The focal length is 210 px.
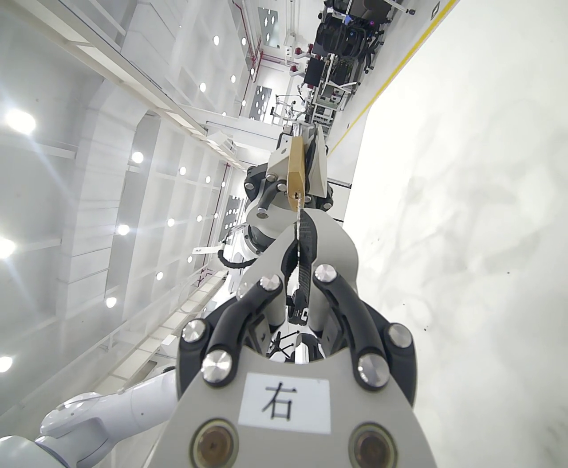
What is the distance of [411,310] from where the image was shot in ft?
0.779

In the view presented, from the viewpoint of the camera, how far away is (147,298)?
4.629m

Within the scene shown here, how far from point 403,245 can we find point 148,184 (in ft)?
15.658

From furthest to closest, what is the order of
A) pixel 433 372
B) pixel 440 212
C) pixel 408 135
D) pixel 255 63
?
pixel 255 63
pixel 408 135
pixel 440 212
pixel 433 372

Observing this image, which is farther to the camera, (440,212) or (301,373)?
(440,212)

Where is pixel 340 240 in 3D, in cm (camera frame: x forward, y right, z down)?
(10.2, 2.6, 0.8)

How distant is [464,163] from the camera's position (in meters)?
0.206

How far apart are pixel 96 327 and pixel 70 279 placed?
1.161 m

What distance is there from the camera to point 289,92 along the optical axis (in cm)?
590.7

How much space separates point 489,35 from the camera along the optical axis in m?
0.194

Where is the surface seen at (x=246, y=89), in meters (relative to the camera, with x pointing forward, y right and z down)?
(6.247, -1.215, -4.037)

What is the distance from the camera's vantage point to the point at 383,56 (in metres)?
3.050

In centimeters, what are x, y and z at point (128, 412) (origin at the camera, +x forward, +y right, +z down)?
(35.6, -29.8, 35.0)

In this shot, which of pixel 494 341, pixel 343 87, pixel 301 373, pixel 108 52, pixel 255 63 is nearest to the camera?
pixel 301 373

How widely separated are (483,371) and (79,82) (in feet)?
14.126

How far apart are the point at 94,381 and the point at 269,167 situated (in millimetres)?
5769

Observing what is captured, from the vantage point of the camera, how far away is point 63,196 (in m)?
2.679

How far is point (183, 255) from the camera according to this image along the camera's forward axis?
5.646 metres

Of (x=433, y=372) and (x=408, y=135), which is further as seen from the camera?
(x=408, y=135)

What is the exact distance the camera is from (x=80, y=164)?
2.799 meters

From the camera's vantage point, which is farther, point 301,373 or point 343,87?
point 343,87

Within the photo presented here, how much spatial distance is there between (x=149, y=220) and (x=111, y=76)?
8.312ft

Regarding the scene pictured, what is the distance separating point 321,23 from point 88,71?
12.017ft
